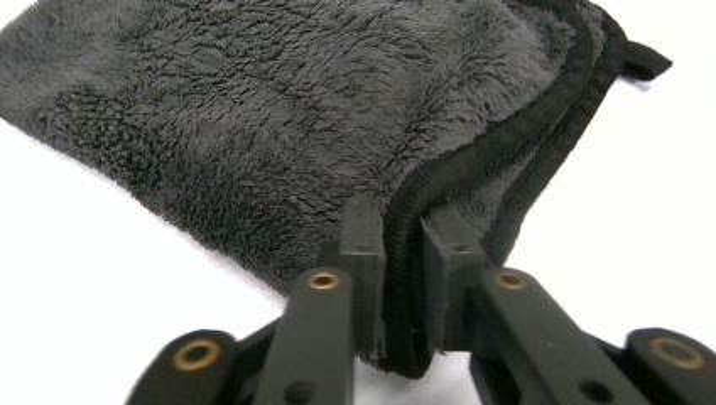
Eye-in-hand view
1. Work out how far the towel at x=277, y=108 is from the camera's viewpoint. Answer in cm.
10.8 centimeters or so.
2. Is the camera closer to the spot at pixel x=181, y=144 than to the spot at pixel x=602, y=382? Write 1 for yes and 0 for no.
0
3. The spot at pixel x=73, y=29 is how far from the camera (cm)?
It's about 13.1 centimeters away.
